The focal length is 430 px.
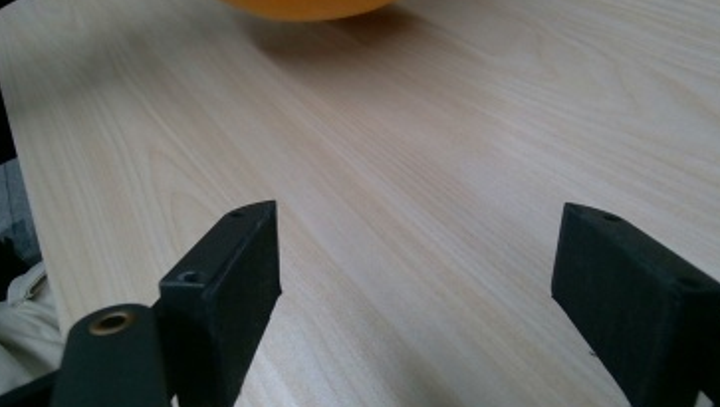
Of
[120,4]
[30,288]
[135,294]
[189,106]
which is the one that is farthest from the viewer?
[120,4]

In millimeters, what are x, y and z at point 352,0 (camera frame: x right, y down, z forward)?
(-3, -93, 197)

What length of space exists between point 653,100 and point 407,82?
106 millimetres

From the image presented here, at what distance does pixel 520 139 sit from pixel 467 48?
6.7 centimetres

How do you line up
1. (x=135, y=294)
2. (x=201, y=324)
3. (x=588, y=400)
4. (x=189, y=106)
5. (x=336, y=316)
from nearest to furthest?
1. (x=201, y=324)
2. (x=588, y=400)
3. (x=336, y=316)
4. (x=135, y=294)
5. (x=189, y=106)

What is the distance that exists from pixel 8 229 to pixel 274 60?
1431 millimetres

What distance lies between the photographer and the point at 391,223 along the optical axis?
0.169 meters

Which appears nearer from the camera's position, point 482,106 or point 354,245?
point 354,245

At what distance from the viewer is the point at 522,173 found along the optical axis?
165mm

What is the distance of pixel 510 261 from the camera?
0.147m

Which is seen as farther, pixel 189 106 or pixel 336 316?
pixel 189 106

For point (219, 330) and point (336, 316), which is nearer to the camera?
point (219, 330)

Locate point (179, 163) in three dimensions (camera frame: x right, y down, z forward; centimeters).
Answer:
(-9.3, -2.1, 22.6)

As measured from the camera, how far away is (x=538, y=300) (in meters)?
0.137

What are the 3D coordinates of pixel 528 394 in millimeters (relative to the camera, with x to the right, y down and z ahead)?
(49, 55, 123)

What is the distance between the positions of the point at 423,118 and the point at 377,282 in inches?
3.22

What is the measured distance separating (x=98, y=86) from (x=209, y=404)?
298mm

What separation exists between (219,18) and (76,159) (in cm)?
13.6

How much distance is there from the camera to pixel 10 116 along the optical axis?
1.010ft

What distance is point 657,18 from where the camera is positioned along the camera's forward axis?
0.625 ft

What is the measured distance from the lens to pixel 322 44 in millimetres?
253

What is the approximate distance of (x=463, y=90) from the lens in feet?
0.655

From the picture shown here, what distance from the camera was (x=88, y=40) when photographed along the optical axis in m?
0.347
